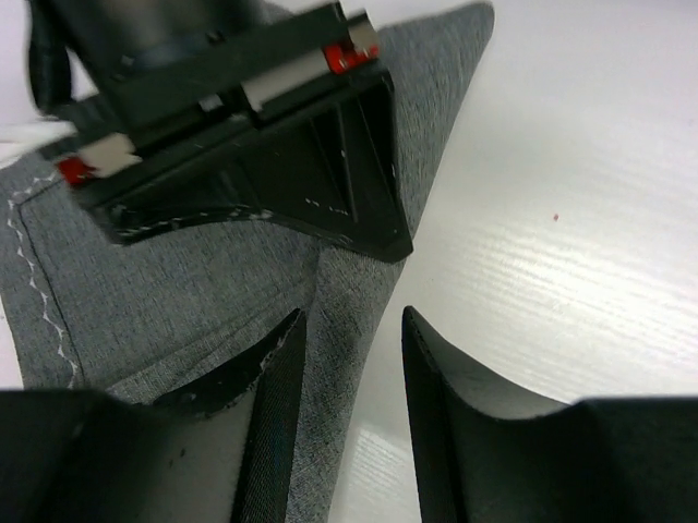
Q1. Which one is closer up, the napkin at pixel (196, 271) or the surface at (392, 483)? Reply in plain English.
A1. The napkin at pixel (196, 271) and the surface at (392, 483) differ in depth, and the closer of them is the surface at (392, 483).

Q2. What's the distance between the surface at (16, 143) and the napkin at pixel (196, 271)? Reply in plain English.
A2. As the crow flies, the surface at (16, 143) to the napkin at pixel (196, 271) is 155 mm.

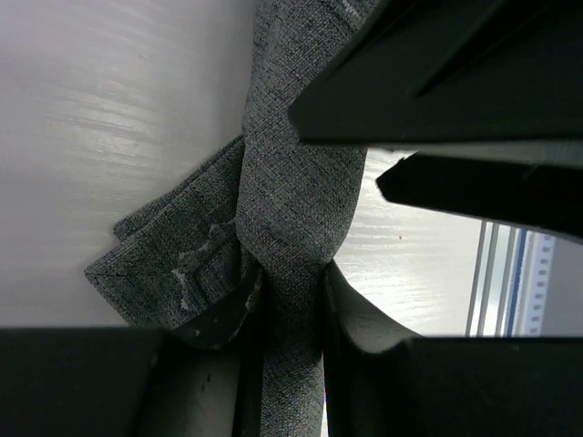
Q3. Which one is closer up, the surface at (373, 153) or the surface at (249, 70)? Reply in plain English.
A3. The surface at (373, 153) and the surface at (249, 70) differ in depth, and the closer of them is the surface at (249, 70).

Q4. What's the distance between the cloth at pixel (291, 209) and the surface at (65, 139)? Reply in plain English.
A4. As the crow flies, the cloth at pixel (291, 209) to the surface at (65, 139) is 74 mm.

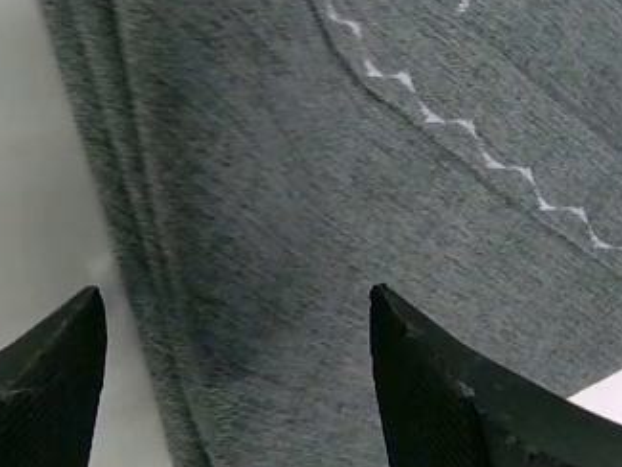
Q5. Which one is closer up, the surface at (548, 349) or the napkin at pixel (456, 98)? Reply in plain English.
A5. The surface at (548, 349) and the napkin at pixel (456, 98) differ in depth, and the closer of them is the napkin at pixel (456, 98).

Q6. What's the distance between the surface at (339, 278) and the napkin at pixel (456, 98)? Reply in plain English.
A6. As the crow flies, the surface at (339, 278) to the napkin at pixel (456, 98) is 49 mm.

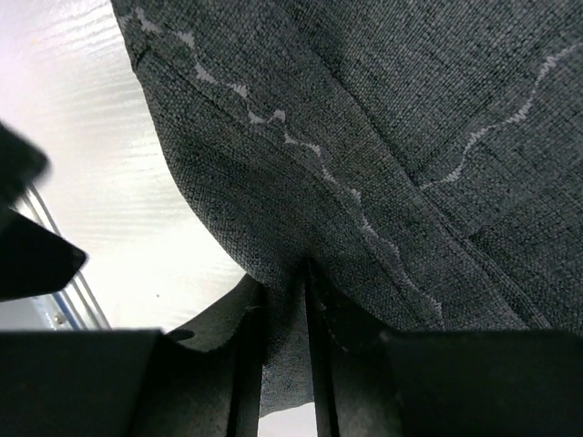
Q7. Which one is closer up, the napkin at pixel (383, 137) or the surface at (492, 17)? Reply in plain English.
A7. The napkin at pixel (383, 137) and the surface at (492, 17) differ in depth, and the closer of them is the surface at (492, 17).

Q8. What's the distance between the surface at (421, 104) and the napkin at pixel (383, 137)? Reply in plain English.
A8. As the crow flies, the surface at (421, 104) to the napkin at pixel (383, 137) is 14 mm.

